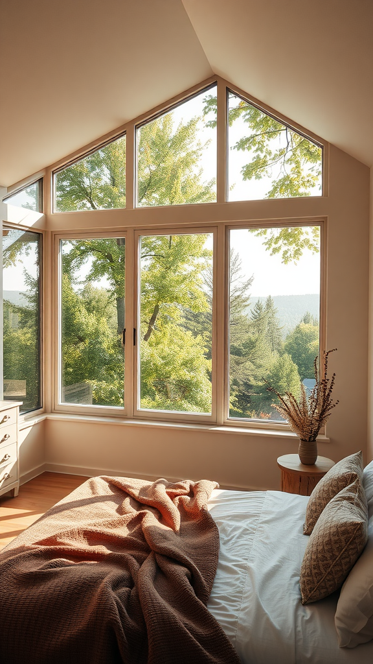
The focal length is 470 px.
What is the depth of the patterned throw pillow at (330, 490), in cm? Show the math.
Edges: (360, 451), (304, 534)
True span ~ 43.1 cm
Span in the image = sqrt((360 - 304)**2 + (534 - 451)**2) = 100 px
Depth = focal length * true span / span in the image = 470 * 43.1 / 100 = 202.6 cm
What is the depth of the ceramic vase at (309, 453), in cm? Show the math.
Edges: (307, 441), (307, 465)
True span ~ 16.1 cm
Span in the image = 465 - 441 = 24 px
Depth = focal length * true span / span in the image = 470 * 16.1 / 24 = 315.3 cm
